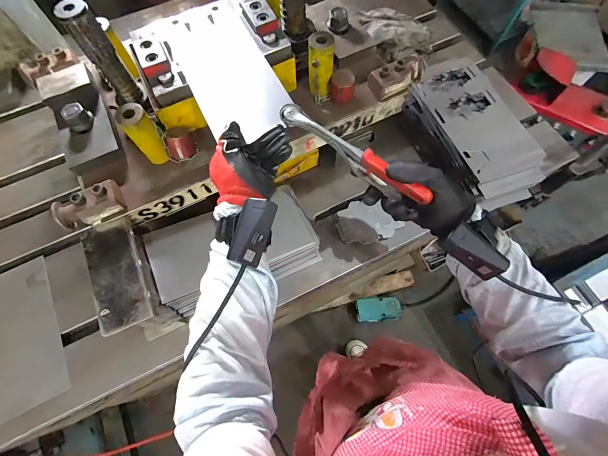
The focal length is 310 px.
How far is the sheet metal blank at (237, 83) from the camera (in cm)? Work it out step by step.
Edge pixels: (189, 17), (260, 136)
Actual size parallel to the image plane ≈ 20.9 cm
Size in pixels = √((260 − 189)² + (136 − 17)²) = 139 px
Depth = focal length × actual size / size in pixels = 310 × 20.9 / 139 = 46.6 cm
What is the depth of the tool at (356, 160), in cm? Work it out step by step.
Edge pixels: (281, 107), (425, 205)
Actual size parallel to the image plane ≈ 22.1 cm
Size in pixels = √((425 − 281)² + (205 − 107)²) = 174 px
Depth = focal length × actual size / size in pixels = 310 × 22.1 / 174 = 39.4 cm
